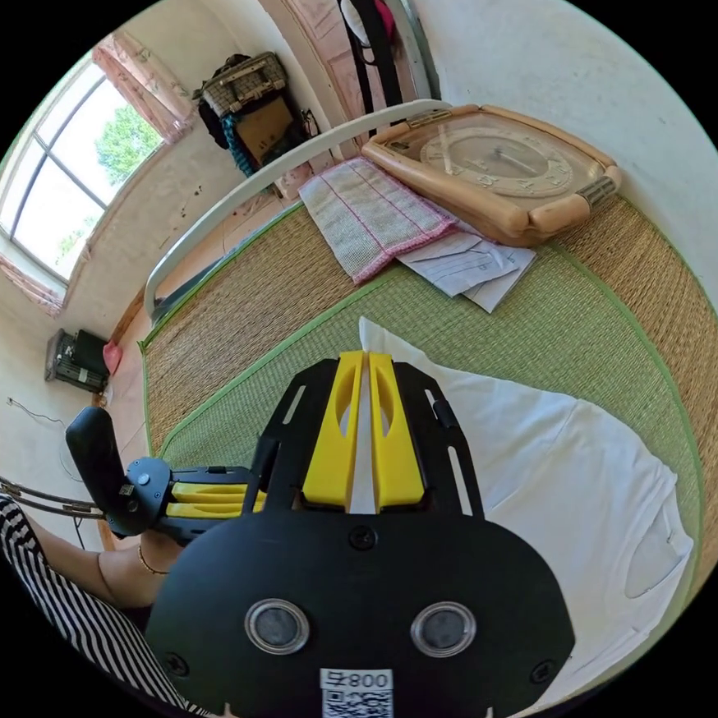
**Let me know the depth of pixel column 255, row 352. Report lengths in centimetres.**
30.0cm

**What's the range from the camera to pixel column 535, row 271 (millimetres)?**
205mm

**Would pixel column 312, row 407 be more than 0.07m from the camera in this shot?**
Yes

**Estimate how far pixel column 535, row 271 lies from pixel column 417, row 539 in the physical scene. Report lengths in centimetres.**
28.4cm

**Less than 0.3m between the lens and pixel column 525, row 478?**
Yes

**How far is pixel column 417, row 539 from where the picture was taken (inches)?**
1.7in

